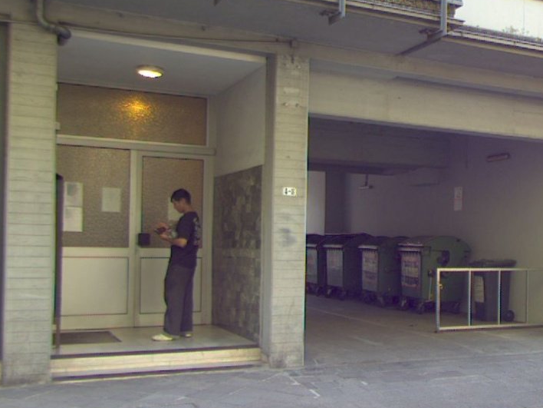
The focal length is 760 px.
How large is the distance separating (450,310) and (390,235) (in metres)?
2.32

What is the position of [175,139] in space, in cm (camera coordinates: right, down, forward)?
(-123, -83, 1078)

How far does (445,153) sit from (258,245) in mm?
7517

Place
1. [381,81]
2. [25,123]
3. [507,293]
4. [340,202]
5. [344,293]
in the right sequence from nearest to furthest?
[25,123]
[381,81]
[507,293]
[344,293]
[340,202]

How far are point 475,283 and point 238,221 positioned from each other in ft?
14.7

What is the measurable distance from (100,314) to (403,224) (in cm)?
829

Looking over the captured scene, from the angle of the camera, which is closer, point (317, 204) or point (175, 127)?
point (175, 127)

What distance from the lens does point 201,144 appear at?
429 inches

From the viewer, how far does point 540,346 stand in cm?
951

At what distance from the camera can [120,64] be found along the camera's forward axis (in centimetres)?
976

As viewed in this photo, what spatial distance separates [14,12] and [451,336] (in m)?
6.31

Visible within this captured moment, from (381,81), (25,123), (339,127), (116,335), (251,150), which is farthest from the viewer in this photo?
(339,127)

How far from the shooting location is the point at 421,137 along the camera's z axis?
15.0 meters

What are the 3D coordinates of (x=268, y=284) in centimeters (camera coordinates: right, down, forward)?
(-2, 86, 857)

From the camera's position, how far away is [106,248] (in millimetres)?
10495

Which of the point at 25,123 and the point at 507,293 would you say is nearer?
the point at 25,123

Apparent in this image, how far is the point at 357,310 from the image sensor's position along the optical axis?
1367cm

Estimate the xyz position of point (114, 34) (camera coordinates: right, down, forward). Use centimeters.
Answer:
(-155, -167, 837)

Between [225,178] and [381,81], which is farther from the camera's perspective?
[225,178]

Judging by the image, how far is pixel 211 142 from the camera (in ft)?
36.0

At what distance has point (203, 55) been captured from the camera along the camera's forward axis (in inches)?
354

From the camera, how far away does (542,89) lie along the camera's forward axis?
391 inches

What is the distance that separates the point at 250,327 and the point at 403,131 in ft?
23.3
